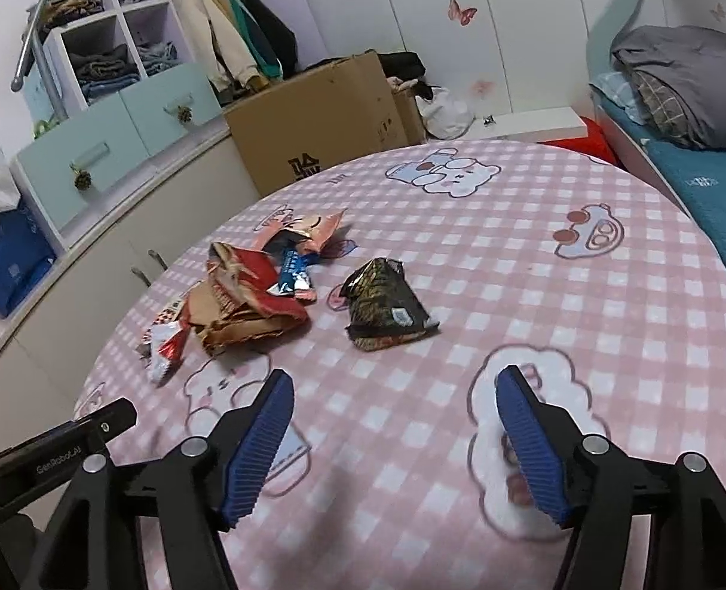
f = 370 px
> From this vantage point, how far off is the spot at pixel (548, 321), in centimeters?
That's 17.6 cm.
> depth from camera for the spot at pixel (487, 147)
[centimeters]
Its depth is about 37.2 cm.
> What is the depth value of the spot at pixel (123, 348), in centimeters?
33.4 cm from the camera.
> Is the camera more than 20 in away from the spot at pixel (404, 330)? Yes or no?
No
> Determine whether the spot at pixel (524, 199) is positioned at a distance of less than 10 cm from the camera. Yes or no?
No
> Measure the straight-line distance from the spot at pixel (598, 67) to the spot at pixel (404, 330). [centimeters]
Best guess: 160.9 cm.
